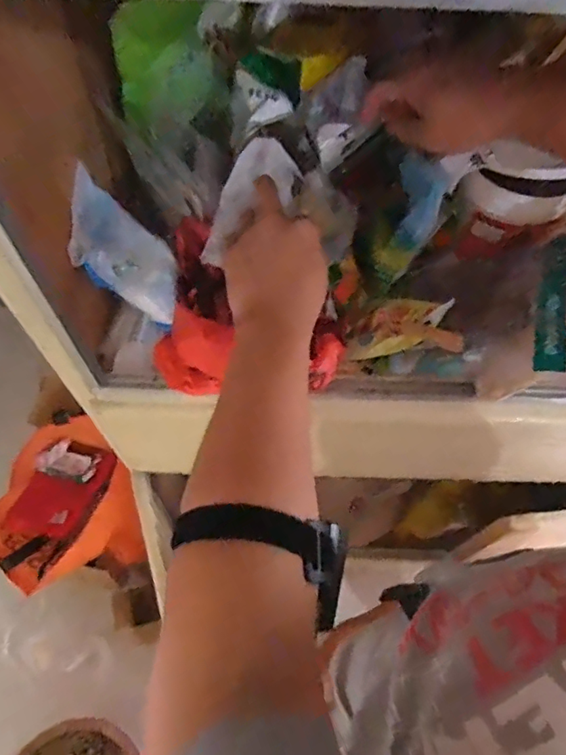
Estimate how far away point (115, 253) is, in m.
0.464
